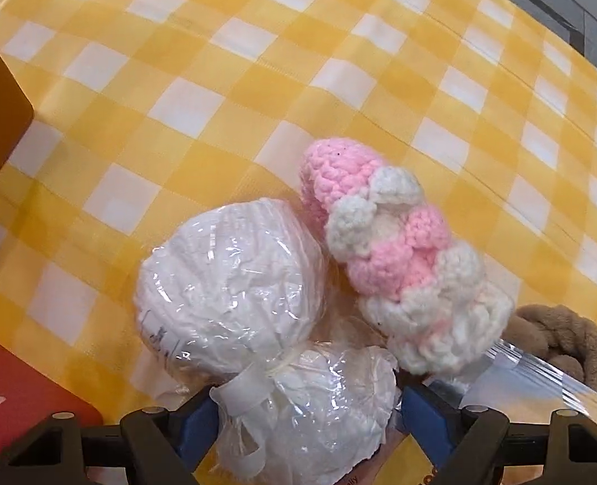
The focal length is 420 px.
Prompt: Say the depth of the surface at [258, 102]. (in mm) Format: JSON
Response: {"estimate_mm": 273}

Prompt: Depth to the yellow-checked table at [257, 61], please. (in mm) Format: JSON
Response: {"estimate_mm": 282}

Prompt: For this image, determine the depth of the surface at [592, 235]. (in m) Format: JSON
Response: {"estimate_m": 0.277}

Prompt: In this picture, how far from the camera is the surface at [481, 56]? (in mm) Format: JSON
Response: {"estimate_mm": 311}

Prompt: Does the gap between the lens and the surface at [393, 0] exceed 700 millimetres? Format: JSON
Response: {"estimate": false}

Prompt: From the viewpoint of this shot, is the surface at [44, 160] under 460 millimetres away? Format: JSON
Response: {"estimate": true}

